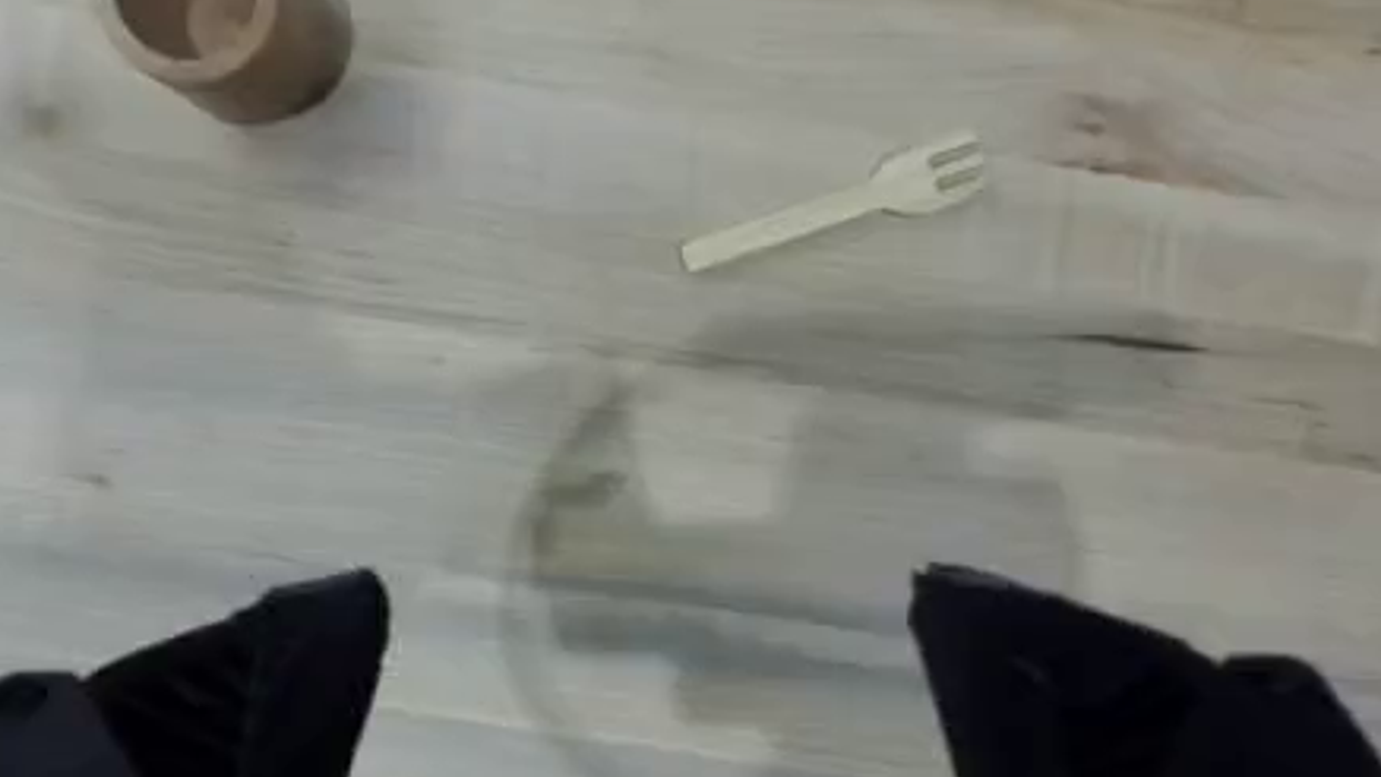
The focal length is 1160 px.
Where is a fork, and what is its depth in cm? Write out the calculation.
Pixel: (835, 203)
Edges: (681, 261), (983, 160)
Size in the image = √((983 - 681)² + (261 - 160)²) = 318 px
True size ≈ 11.4 cm
Depth = focal length · true size / size in the image = 1160 · 11.4 / 318 = 41.6 cm
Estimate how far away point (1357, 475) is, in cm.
42.5
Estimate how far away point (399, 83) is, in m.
0.414
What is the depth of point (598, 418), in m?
0.427
